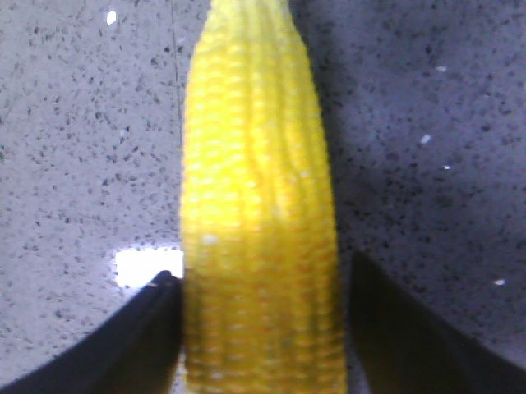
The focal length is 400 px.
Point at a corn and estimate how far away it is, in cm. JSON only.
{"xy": [264, 326], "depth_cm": 10.2}
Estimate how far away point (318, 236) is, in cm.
11.2
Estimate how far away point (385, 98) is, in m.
0.14
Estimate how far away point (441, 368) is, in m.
0.07
